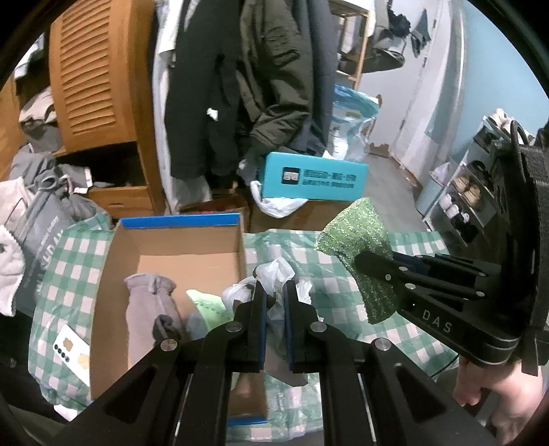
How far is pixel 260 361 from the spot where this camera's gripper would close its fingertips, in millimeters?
67

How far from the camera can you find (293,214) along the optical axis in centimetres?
71.1

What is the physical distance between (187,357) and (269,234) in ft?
1.25

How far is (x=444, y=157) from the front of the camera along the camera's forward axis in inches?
42.49

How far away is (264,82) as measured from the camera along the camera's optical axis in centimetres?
52.5

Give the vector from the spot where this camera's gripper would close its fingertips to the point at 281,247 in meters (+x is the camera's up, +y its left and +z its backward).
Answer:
(0.001, -0.017, -0.303)

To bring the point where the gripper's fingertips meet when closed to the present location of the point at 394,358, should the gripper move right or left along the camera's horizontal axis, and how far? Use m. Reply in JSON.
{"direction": "right", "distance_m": 0.043}

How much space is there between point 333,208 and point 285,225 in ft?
0.59

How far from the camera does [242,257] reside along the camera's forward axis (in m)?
0.32

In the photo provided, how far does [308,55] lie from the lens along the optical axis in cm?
39.9

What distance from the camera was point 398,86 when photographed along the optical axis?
122.6cm

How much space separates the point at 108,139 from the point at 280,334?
2.692 feet

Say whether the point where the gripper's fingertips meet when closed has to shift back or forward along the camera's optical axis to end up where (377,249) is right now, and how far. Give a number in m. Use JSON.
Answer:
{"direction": "forward", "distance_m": 0.035}

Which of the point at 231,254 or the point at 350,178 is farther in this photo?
the point at 350,178

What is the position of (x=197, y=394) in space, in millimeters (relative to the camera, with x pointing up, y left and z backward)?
(-47, 22, -44)

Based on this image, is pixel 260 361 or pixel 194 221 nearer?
pixel 260 361

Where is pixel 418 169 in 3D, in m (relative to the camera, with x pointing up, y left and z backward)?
(0.549, -1.294, -1.496)

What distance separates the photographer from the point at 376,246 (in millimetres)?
166

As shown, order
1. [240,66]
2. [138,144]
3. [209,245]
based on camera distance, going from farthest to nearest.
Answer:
[138,144] → [240,66] → [209,245]

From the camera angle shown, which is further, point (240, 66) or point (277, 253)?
point (240, 66)

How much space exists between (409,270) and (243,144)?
24.68 inches

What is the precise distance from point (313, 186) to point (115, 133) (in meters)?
0.71

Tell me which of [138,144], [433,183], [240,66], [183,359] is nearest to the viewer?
[183,359]

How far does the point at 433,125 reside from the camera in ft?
3.98

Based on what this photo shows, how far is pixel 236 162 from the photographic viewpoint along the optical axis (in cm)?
62.4

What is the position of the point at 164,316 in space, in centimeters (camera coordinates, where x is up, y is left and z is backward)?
(-13.3, 17.0, -27.9)

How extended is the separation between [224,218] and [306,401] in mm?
331
